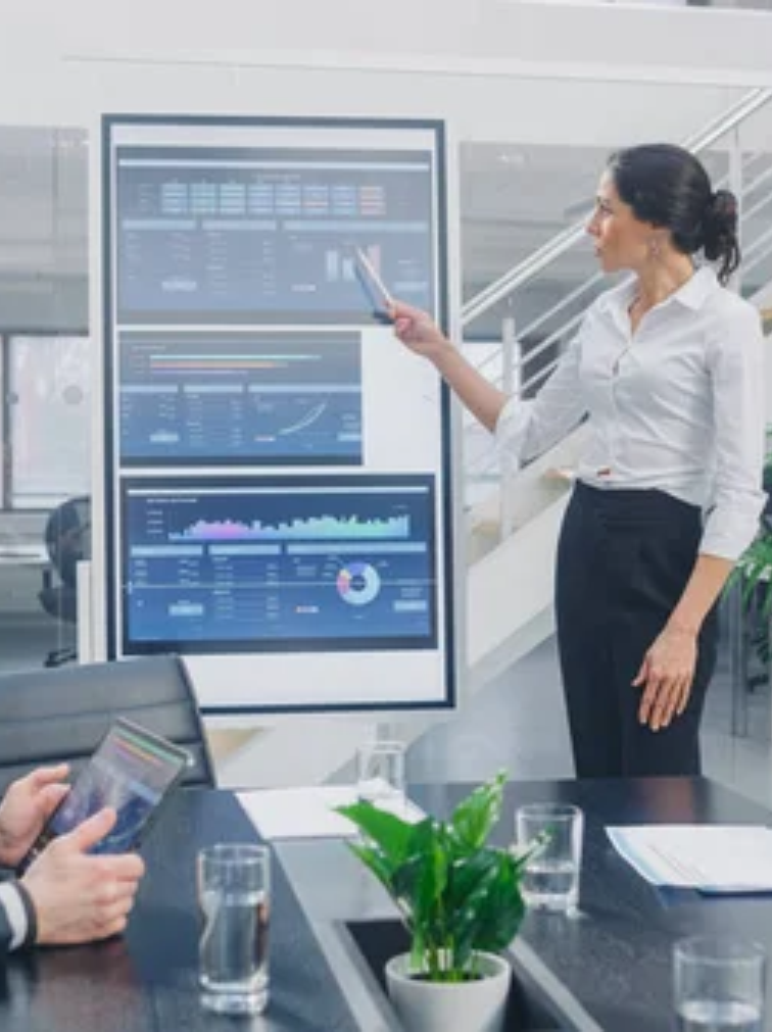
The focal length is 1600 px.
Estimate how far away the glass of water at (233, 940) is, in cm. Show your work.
Edge pixels: (233, 842), (233, 1015)
Real size ≈ 15.6 cm
Size in pixels = 1015 − 842 = 173 px
Depth = focal length × real size ÷ size in pixels = 1600 × 15.6 ÷ 173 = 144.3 cm
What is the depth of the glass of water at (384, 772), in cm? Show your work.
Edge pixels: (382, 739), (382, 803)
Real size ≈ 8.6 cm
Size in pixels = 803 − 739 = 64 px
Depth = focal length × real size ÷ size in pixels = 1600 × 8.6 ÷ 64 = 215.0 cm
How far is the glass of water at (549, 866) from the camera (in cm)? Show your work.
Edge pixels: (549, 802), (549, 911)
Real size ≈ 11.7 cm
Size in pixels = 911 − 802 = 109 px
Depth = focal length × real size ÷ size in pixels = 1600 × 11.7 ÷ 109 = 171.7 cm
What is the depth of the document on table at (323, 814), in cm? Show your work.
Edge pixels: (247, 815), (417, 805)
Real size ≈ 23.5 cm
Size in pixels = √((417 − 247)² + (815 − 805)²) = 170 px
Depth = focal length × real size ÷ size in pixels = 1600 × 23.5 ÷ 170 = 221.2 cm
